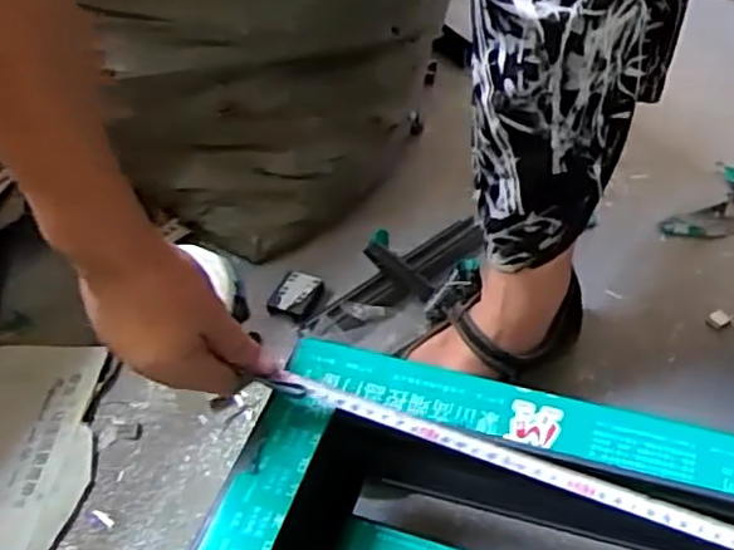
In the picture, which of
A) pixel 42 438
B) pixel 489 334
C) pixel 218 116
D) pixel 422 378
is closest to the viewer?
pixel 422 378

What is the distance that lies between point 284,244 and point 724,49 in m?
0.668

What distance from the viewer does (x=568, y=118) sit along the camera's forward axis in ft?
1.570

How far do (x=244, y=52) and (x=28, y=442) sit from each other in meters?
0.370

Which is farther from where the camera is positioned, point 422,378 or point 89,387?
point 89,387

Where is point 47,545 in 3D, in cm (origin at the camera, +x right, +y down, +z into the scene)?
(-24.0, 20.5, 59.8)

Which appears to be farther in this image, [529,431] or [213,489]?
[213,489]

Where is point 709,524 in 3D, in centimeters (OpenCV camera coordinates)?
(20.1, 14.7, 42.7)

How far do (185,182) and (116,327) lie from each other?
14.37 inches

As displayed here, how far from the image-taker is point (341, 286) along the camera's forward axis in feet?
2.630

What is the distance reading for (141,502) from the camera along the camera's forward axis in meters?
0.616

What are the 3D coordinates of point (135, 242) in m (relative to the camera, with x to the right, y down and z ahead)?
(-0.121, -0.016, 0.425)

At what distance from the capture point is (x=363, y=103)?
763mm

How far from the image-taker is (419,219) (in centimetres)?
88.5

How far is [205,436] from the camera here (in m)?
0.651

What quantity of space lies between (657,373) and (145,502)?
0.443 m

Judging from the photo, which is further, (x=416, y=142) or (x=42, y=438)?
(x=416, y=142)

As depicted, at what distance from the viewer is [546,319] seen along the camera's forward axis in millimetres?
617

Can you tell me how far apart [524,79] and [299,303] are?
35.1cm

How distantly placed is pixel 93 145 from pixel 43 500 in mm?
345

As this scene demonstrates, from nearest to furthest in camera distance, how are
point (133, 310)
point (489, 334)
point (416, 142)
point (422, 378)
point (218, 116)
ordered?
point (133, 310), point (422, 378), point (489, 334), point (218, 116), point (416, 142)

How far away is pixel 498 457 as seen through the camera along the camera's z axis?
0.460 metres

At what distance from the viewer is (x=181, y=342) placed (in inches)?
17.96
